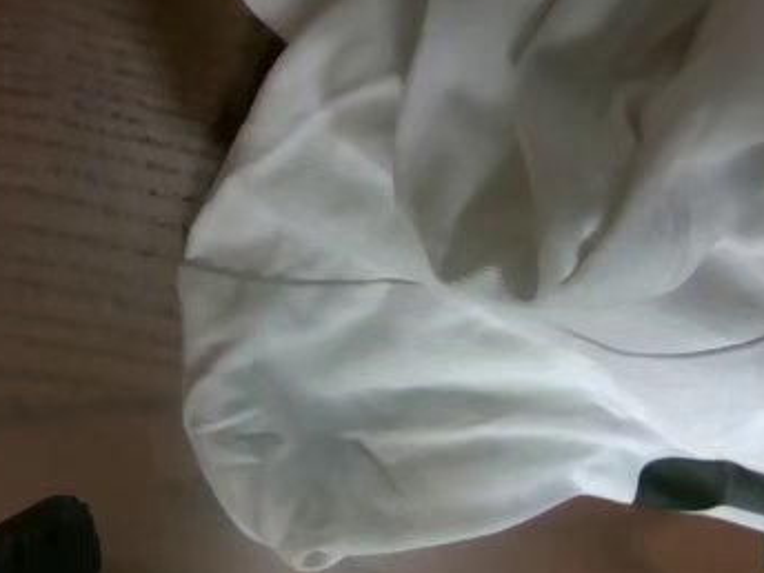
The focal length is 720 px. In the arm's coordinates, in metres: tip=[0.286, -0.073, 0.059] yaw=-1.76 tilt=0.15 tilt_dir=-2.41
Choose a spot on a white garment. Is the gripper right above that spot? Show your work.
White garment: pixel (680, 187)
Spot straight below the gripper: (406, 365)
Error right in the picture ≈ 0.027 m
Error up in the picture ≈ 0.047 m
Picture right, in the arm's axes = (cos(yaw), sin(yaw)) = (cos(-1.76), sin(-1.76)) = (-0.188, -0.982)
Picture up, in the arm's axes = (-sin(yaw), cos(yaw)) = (0.982, -0.188)
Move = error right × picture right + error up × picture up = 0.027 × (-0.188, -0.982) + 0.047 × (0.982, -0.188) = (0.041, -0.035) m
Target = tip + move = (0.286, -0.073) + (0.041, -0.035) = (0.327, -0.108) m
Distance to move = √(0.041² + (-0.035)²) = 0.054 m
Lined up (within 0.02 m)? 0.054 ≥ 0.02, so no
